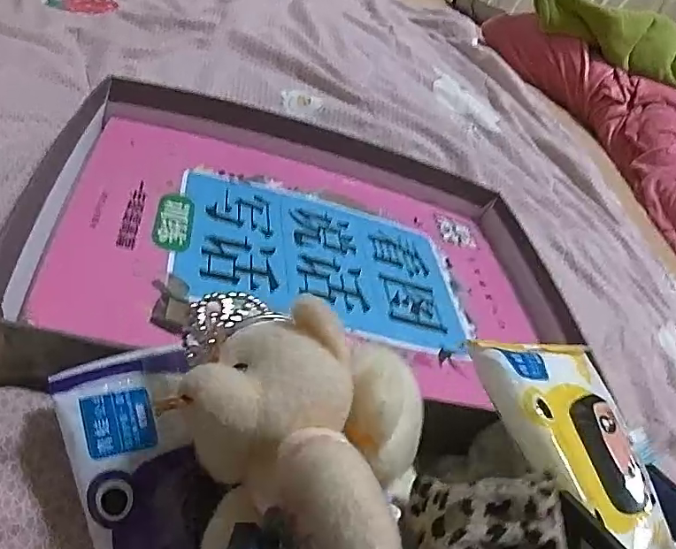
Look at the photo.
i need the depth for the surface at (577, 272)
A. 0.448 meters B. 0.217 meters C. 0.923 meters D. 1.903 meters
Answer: A
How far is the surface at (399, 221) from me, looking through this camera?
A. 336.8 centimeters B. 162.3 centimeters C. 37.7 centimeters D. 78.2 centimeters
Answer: C
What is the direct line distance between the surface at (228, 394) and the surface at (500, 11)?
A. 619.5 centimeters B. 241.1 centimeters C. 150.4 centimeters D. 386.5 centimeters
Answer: C
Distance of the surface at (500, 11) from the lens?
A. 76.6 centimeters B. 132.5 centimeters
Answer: B
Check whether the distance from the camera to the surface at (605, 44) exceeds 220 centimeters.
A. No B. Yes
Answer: A
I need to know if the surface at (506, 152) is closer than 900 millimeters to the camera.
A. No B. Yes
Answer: B
